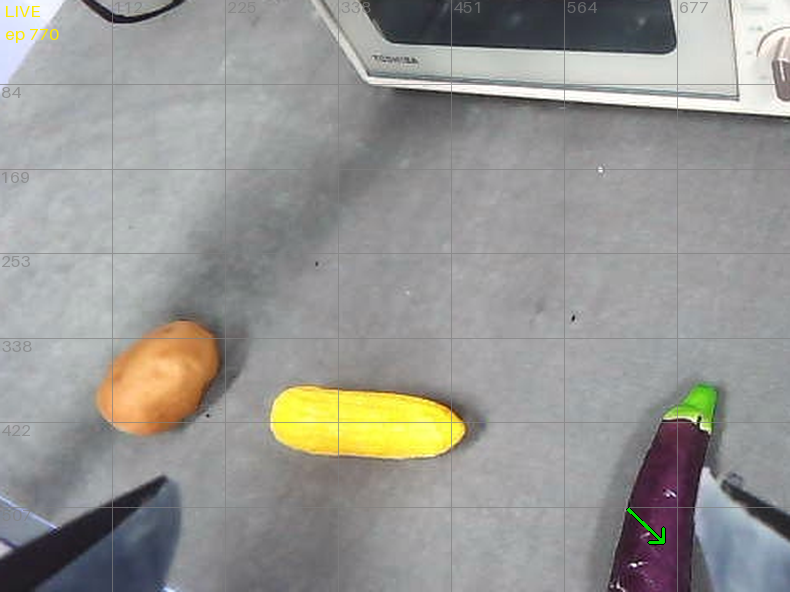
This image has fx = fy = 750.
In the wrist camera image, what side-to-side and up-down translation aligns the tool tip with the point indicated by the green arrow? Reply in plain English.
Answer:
Shift it 104 mm to the right and 149 mm down.
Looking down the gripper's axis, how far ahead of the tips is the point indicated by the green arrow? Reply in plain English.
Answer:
Approximately 204 mm.
